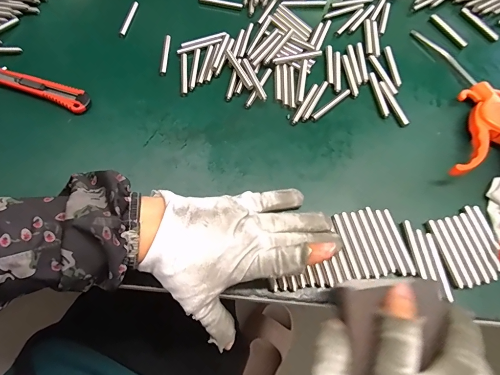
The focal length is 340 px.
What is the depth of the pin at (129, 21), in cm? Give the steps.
Endpoints: (137, 1), (120, 36)
Physical size ≈ 4.9 cm
Size in pixels = √((137 − 120)² + (36 − 1)²) = 39 px
Depth = focal length × physical size / size in pixels = 340 × 4.9 / 39 = 42.7 cm
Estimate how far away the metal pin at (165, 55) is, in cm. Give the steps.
Endpoints: (168, 34), (162, 76)
Physical size ≈ 4.9 cm
Size in pixels = √((168 − 162)² + (76 − 34)²) = 42 px
Depth = focal length × physical size / size in pixels = 340 × 4.9 / 42 = 39.7 cm
